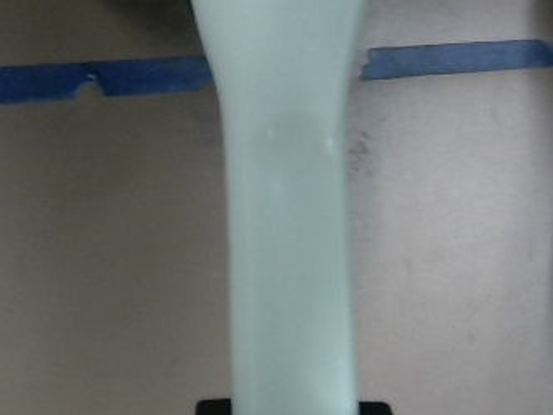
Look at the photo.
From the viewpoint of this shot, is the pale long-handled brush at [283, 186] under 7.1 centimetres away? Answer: no
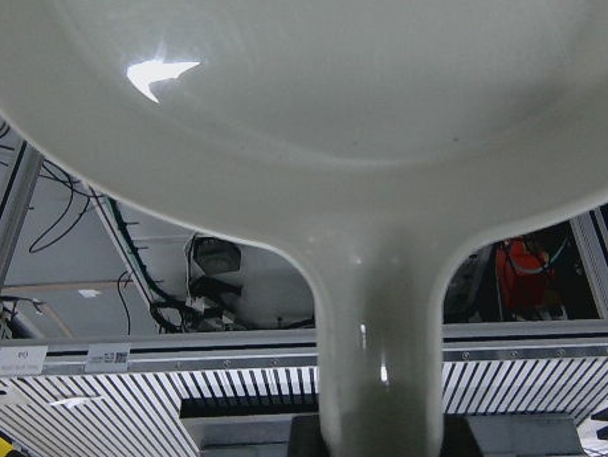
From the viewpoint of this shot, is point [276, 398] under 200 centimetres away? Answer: yes
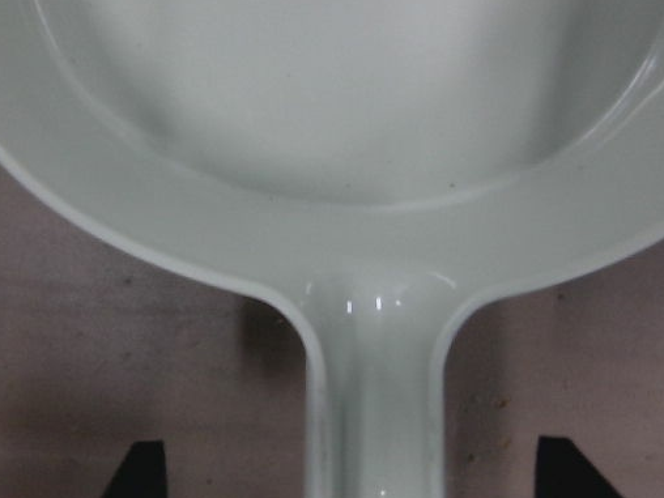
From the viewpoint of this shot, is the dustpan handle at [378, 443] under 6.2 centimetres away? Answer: no
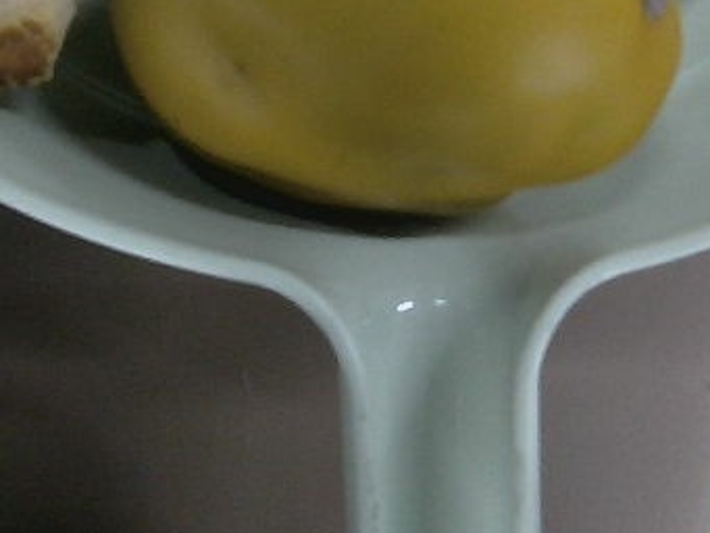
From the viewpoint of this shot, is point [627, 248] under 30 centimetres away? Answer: yes
